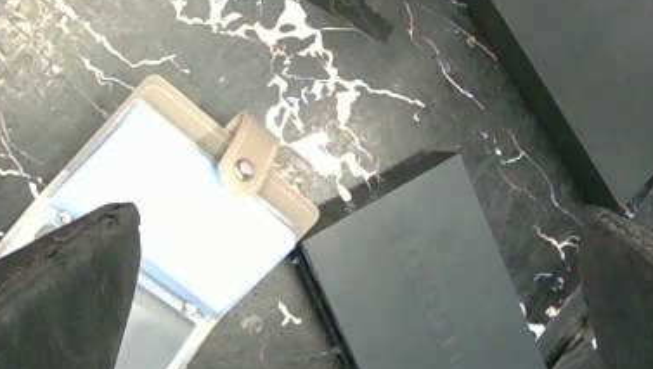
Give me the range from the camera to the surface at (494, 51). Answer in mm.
428 millimeters
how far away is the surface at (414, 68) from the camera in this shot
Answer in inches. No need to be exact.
16 inches
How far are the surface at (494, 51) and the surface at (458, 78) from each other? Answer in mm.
30 millimeters
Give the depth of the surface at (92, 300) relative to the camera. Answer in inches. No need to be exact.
5 inches
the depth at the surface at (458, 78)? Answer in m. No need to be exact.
0.42 meters
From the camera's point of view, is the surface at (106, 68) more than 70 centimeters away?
no
